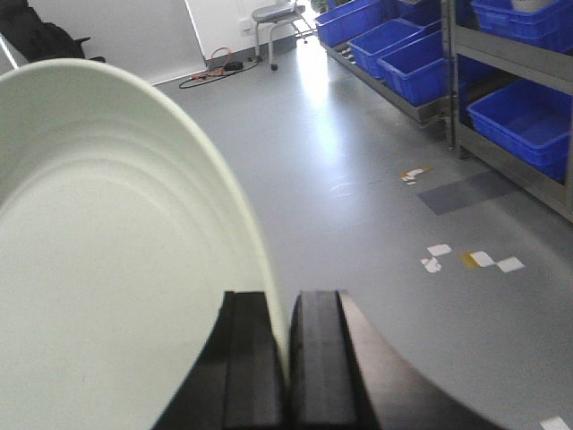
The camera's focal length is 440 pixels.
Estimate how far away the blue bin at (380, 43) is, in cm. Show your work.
Actual span ≈ 38.1 cm
Edge pixels: (359, 65), (404, 20)
Span in pixels = sqrt((404 - 359)^2 + (65 - 20)^2) = 64 px
Depth = focal length * actual span / span in pixels = 440 * 38.1 / 64 = 261.9 cm
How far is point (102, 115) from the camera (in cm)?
17.7
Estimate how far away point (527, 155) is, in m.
1.666
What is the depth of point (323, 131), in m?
2.525
